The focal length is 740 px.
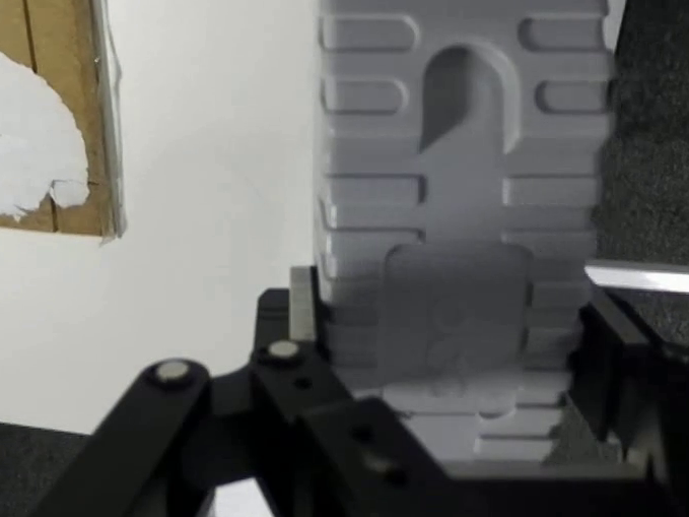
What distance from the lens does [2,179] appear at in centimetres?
30.5

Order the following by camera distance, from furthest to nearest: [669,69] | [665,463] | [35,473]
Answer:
[35,473]
[669,69]
[665,463]

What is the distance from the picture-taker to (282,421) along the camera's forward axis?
112mm

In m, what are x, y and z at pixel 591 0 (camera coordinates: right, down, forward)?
(0.043, -0.045, 0.129)

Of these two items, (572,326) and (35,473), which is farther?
(35,473)

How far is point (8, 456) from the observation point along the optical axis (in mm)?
1478

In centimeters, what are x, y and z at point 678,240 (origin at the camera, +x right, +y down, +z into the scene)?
(48.1, -2.7, 108.8)

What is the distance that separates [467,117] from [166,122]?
0.599 ft

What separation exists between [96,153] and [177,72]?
49 mm

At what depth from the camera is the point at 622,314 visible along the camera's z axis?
0.148 meters

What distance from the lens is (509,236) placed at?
0.454 ft

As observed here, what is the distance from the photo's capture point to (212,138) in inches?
11.35

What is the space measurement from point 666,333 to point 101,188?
3.531 feet

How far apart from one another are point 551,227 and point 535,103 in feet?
0.077

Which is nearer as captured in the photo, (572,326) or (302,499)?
(302,499)

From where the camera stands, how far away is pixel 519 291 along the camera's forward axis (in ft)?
0.471

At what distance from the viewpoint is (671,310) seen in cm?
116.3

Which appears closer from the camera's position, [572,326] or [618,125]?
[572,326]

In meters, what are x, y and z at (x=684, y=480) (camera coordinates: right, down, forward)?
(0.042, 0.027, 0.094)

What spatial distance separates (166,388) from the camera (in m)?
0.112

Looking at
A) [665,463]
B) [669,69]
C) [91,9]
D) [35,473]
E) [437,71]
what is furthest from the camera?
[35,473]

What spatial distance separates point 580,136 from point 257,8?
0.165 metres

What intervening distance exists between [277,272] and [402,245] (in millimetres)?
180
